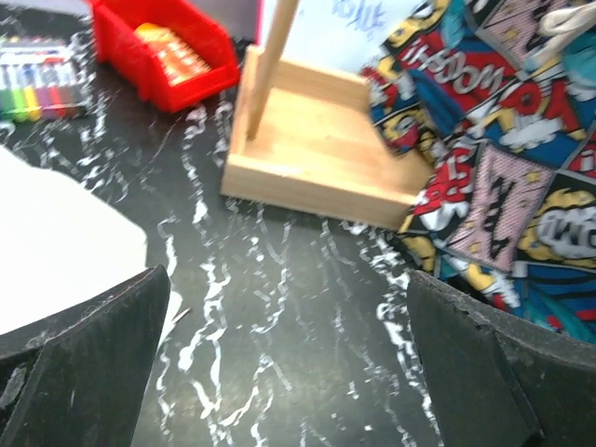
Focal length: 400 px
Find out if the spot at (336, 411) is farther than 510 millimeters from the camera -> No
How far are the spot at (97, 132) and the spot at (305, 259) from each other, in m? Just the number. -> 0.284
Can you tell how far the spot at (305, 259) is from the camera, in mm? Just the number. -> 454
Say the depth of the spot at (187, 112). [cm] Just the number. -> 52.9
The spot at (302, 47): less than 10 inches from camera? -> No
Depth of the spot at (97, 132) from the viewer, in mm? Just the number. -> 464
